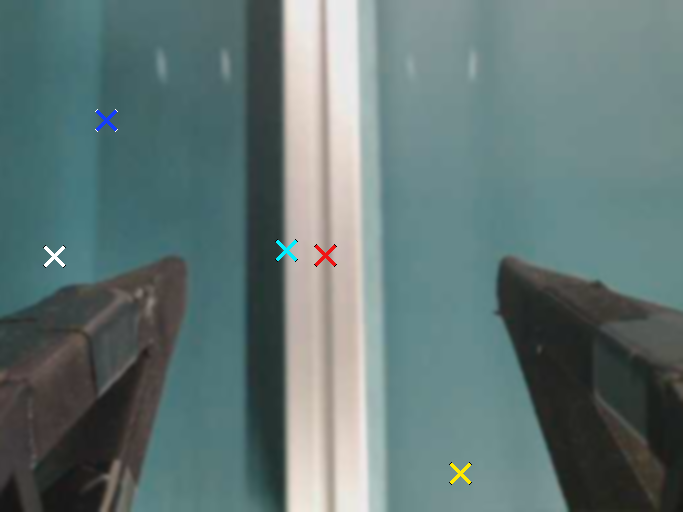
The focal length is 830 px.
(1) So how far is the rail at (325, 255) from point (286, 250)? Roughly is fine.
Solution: 2 cm
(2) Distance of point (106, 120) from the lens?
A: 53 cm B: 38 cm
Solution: B
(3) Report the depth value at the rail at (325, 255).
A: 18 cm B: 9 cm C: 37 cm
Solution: C
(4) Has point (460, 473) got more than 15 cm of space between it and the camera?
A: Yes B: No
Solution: A
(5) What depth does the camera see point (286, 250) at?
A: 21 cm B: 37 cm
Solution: B
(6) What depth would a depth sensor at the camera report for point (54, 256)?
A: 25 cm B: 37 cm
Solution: B
